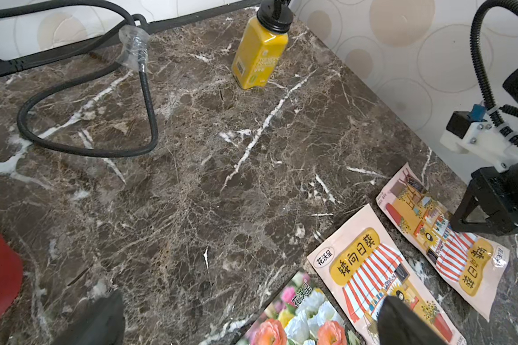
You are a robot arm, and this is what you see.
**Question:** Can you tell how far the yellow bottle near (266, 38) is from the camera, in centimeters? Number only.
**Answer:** 35.2

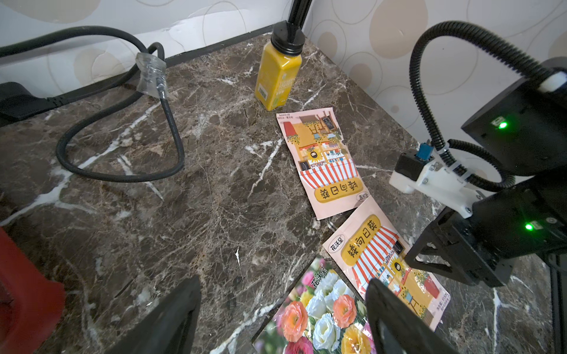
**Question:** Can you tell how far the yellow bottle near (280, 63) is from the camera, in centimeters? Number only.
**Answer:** 25.8

